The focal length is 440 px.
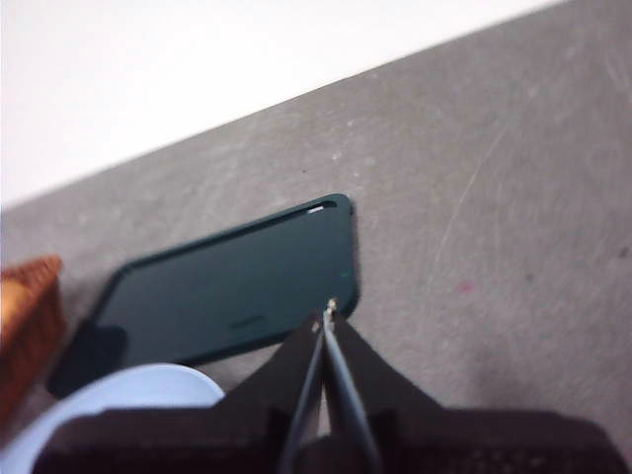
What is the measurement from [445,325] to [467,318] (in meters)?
0.01

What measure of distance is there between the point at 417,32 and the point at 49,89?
60.8 centimetres

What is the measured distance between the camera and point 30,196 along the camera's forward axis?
0.88 m

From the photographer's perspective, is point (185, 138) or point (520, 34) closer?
point (520, 34)

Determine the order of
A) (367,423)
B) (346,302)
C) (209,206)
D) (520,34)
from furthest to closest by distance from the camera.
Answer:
(520,34) > (209,206) > (346,302) > (367,423)

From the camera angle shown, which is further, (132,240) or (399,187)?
(132,240)

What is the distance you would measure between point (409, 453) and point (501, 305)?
22.9 centimetres

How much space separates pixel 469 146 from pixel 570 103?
0.315 ft

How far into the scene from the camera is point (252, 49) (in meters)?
0.70

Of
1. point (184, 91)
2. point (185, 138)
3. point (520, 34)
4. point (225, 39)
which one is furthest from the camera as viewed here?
point (185, 138)

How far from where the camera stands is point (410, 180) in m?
0.41

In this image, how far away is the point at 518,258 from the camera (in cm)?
28.5

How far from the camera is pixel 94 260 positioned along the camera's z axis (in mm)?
528

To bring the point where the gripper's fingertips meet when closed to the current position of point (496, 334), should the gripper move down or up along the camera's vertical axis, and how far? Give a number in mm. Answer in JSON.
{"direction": "down", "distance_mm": 25}

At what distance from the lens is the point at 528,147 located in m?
0.38

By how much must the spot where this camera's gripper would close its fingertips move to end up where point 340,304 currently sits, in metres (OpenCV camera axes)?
(0.010, 0.017, 0.179)

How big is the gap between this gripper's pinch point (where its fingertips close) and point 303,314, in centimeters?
18.7

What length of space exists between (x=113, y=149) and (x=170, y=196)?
0.29 metres

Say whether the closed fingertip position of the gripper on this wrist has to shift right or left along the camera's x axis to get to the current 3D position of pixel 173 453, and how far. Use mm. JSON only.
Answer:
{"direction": "left", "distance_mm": 19}

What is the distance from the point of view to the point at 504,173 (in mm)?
361

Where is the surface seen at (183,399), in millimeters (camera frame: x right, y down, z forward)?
(-88, 103, 281)

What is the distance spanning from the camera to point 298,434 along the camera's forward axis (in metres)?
0.08

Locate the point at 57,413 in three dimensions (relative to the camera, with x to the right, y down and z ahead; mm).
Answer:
(-182, 121, 305)

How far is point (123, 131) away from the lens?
0.79 meters

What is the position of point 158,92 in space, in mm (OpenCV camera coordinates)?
(-275, -239, 745)

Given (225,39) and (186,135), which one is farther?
(186,135)

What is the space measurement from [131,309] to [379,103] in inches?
15.26
